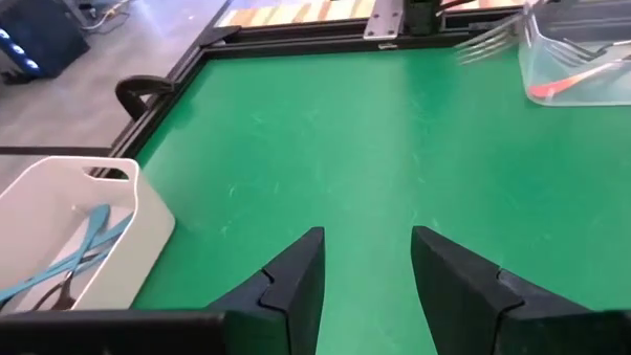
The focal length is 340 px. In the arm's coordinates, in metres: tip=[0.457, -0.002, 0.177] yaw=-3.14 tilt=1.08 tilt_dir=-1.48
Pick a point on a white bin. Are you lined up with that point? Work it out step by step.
White bin: at (48, 199)
Going straight down, the gripper lands: below the picture
Gap right in the picture ≈ -0.344 m
Gap up in the picture ≈ 0.167 m
Picture right, in the arm's axes = (cos(yaw), sin(yaw)) = (cos(-3.14), sin(-3.14)) = (-1.000, -0.002)
Picture up, in the arm's axes = (-sin(yaw), cos(yaw)) = (0.002, -1.000)
Move = gap right × picture right + gap up × picture up = -0.344 × (-1.000, -0.002) + 0.167 × (0.002, -1.000) = (0.344, -0.166) m
Goal = tip + move = (0.457, -0.002) + (0.344, -0.166) = (0.801, -0.168) m
Length of the move = √(0.344² + (-0.166)²) = 0.382 m
Lined up (within 0.02 m)? 0.382 ≥ 0.02, so no
